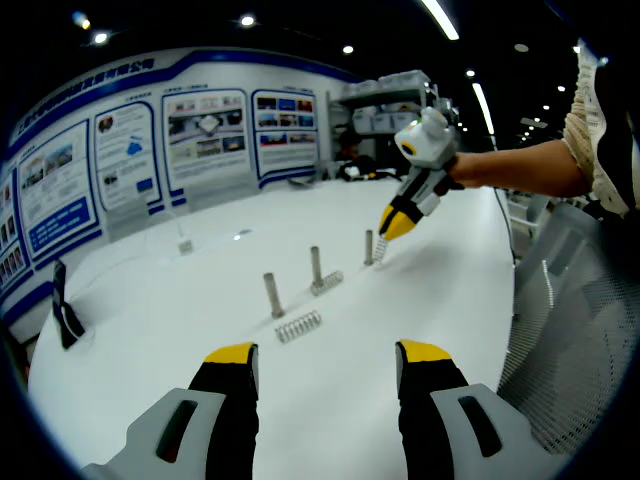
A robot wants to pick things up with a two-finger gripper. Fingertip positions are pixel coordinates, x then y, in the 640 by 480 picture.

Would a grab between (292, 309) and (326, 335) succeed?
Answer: No

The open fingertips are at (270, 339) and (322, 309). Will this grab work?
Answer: Yes

